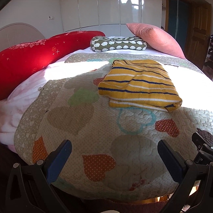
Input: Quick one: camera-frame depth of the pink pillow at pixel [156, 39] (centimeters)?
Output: 46.7
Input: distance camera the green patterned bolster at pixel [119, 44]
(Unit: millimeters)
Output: 610
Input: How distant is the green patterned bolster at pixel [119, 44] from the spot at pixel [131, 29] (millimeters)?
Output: 245
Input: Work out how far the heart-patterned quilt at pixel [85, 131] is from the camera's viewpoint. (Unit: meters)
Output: 0.205
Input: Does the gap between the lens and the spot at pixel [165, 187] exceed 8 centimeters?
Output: yes
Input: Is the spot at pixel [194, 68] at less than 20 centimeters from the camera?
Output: no
